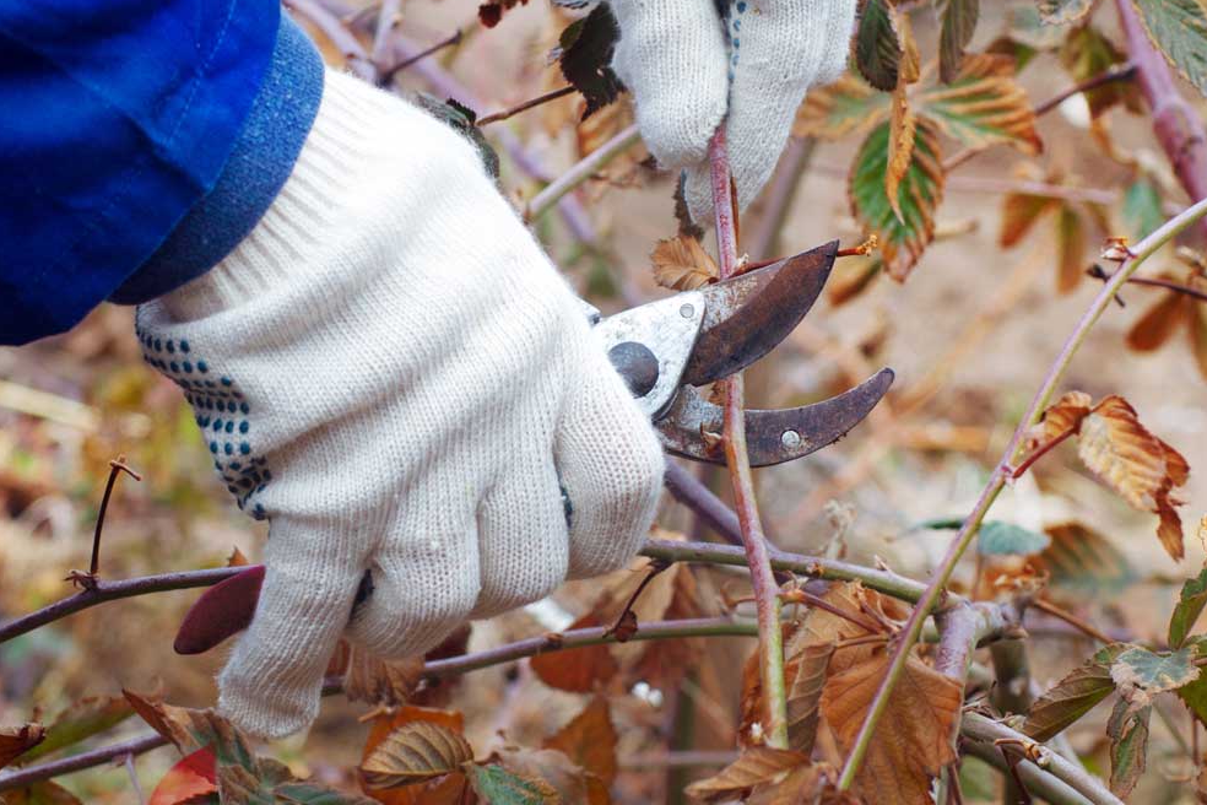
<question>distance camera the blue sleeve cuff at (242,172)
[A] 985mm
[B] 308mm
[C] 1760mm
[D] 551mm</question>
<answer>[D] 551mm</answer>
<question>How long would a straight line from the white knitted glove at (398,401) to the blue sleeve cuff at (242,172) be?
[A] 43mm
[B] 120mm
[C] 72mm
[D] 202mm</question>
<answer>[C] 72mm</answer>
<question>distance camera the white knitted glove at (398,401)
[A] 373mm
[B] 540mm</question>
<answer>[B] 540mm</answer>
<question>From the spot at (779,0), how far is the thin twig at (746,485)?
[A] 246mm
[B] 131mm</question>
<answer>[B] 131mm</answer>
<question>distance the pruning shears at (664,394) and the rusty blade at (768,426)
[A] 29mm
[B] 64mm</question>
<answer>[A] 29mm</answer>
